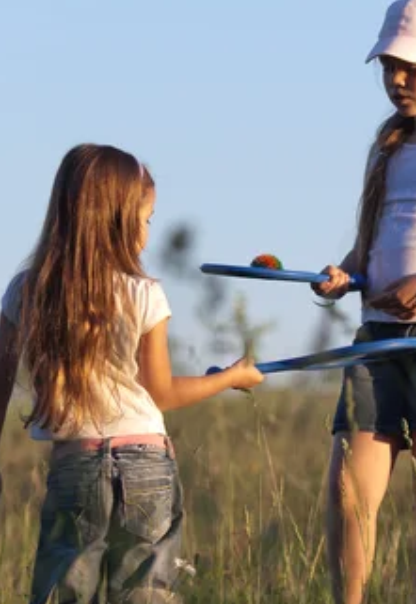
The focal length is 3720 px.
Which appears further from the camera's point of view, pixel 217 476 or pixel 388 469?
pixel 217 476

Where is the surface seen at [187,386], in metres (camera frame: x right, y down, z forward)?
(-0.05, 0.20, 8.88)

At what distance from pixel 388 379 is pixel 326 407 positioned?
13.7m

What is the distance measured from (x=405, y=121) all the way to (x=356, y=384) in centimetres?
91

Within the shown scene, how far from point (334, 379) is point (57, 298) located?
653 centimetres

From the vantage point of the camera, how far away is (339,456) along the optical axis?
32.8 ft

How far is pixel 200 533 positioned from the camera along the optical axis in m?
13.7

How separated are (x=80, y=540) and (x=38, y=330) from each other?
675 mm

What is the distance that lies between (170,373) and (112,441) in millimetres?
246

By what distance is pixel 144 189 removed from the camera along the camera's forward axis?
9.11 m

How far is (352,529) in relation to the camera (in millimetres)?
9891

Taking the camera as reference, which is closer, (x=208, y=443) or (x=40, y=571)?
(x=40, y=571)

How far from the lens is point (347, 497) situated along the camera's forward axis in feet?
32.3

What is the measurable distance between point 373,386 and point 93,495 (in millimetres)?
1375

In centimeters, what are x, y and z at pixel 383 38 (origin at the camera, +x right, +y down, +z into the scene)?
(47, -71, 1002)

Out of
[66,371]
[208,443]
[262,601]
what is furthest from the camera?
[208,443]

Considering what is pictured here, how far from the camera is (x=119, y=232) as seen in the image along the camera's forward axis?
8998 mm

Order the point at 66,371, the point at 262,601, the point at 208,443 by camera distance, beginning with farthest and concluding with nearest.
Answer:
the point at 208,443 → the point at 262,601 → the point at 66,371

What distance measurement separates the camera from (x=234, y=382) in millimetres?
8734

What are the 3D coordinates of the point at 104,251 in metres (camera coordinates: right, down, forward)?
(-0.25, -0.12, 8.91)

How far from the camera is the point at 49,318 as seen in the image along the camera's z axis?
876 centimetres

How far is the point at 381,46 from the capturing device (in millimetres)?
9965

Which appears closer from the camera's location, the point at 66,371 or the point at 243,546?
the point at 66,371
